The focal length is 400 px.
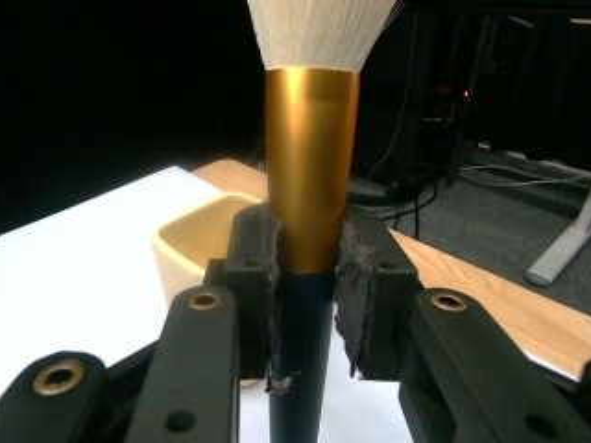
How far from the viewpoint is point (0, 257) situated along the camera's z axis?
41.2 centimetres

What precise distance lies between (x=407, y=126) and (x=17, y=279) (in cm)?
138.1

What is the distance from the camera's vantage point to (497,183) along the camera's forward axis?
1.811m

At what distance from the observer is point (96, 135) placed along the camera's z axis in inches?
35.47

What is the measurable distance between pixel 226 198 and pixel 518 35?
194.9 cm

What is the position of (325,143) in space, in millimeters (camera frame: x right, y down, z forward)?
(6, -17, 87)

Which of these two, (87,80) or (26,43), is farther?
(87,80)

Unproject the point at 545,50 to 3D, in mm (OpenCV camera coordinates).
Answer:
(1035, -711, 1746)

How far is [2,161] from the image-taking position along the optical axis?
728mm

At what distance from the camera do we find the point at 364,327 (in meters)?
0.080

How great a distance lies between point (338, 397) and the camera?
282 mm

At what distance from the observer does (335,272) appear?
0.320ft

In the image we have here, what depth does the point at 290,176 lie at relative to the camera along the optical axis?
8.9 centimetres

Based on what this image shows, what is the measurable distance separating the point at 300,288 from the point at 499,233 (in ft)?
5.307

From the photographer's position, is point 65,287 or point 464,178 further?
point 464,178

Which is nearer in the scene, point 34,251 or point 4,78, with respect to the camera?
point 34,251

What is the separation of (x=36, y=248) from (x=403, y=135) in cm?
135.7

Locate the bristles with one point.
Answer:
(325, 28)
